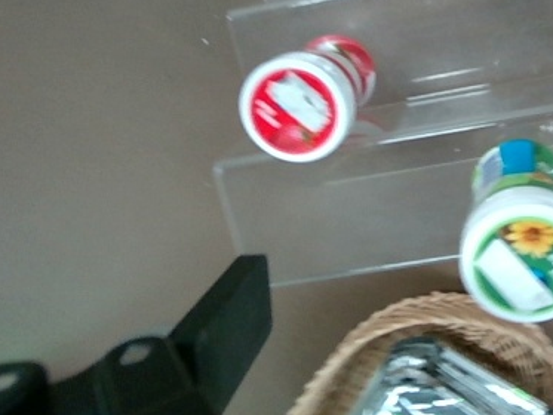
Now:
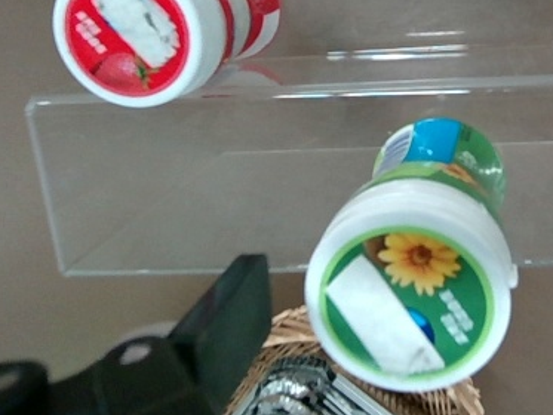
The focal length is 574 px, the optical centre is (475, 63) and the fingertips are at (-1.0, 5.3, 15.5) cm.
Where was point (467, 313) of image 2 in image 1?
out of view
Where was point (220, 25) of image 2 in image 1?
[351, 95]
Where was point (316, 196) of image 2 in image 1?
[430, 206]
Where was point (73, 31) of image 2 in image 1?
[256, 116]
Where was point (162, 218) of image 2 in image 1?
[316, 237]
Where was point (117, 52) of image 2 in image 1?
[288, 125]
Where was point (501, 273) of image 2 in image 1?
out of view
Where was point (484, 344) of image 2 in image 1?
out of view
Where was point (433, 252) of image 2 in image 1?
[541, 230]
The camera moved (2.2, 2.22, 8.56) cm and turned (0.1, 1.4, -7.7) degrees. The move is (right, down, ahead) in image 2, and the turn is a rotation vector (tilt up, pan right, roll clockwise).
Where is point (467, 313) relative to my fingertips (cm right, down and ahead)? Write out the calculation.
In image 1: out of view, so can't triangulate
Depth by eye ≈ 14.6 cm
Right of the camera = (x − centre x) × depth / focal length = (467 − 475) × 14.6 / 574 = -0.2 cm
Down from the camera = (y − centre y) × depth / focal length = (313 − 63) × 14.6 / 574 = 6.4 cm
From the fingertips = (right, down, depth) − fingertips = (-0.2, 6.4, 14.6) − (-1.0, 5.3, 15.5) = (0.8, 1.1, -0.9) cm
Is that point where the fingertips would close? yes
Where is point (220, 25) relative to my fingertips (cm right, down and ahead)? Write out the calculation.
In image 1: (351, 95)
Lens distortion: small
Without the rotation = (351, 95) rotated by (-0.1, -1.4, 7.7) degrees = (333, 78)
Shift in x = 333 − 220 = 113 px
Pixels from centre = 333 − 475 = -142 px
Depth = (focal length × move right − pixels from centre × move ahead) / shift = (574 × 2.2 − (-142) × 8.56) / 113 = (1262.8 − (-1215.52)) / 113 = 2478.32 / 113 = 21.9 cm
Right of the camera = (x − centre x) × depth / focal length = (220 − 475) × 21.9 / 574 = -9.7 cm
Down from the camera = (y − centre y) × depth / focal length = (25 − 63) × 21.9 / 574 = -1.4 cm
From the fingertips = (right, down, depth) − fingertips = (-9.7, -1.4, 21.9) − (-1.0, 5.3, 15.5) = (-8.7, -6.7, 6.4) cm
Is that point where the fingertips would close? no
